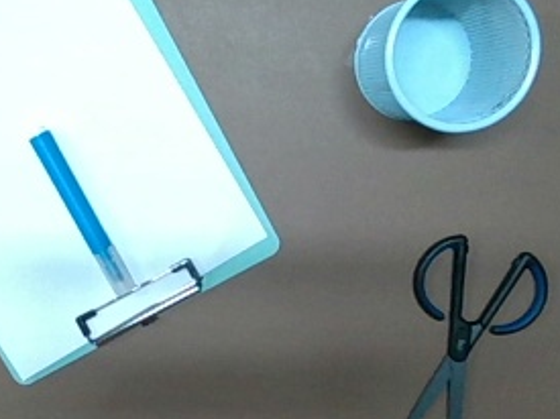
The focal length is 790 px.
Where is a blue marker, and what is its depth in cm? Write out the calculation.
Position in the image: (74, 200)
Edges: (39, 135), (127, 291)
Span in the image = sqrt((127 - 39)^2 + (291 - 135)^2) = 179 px
Physical span: about 12.7 cm
Depth = focal length * physical span / span in the image = 790 * 12.7 / 179 = 56.1 cm
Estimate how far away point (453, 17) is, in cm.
53.1
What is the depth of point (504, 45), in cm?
49.6
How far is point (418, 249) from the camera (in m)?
0.571
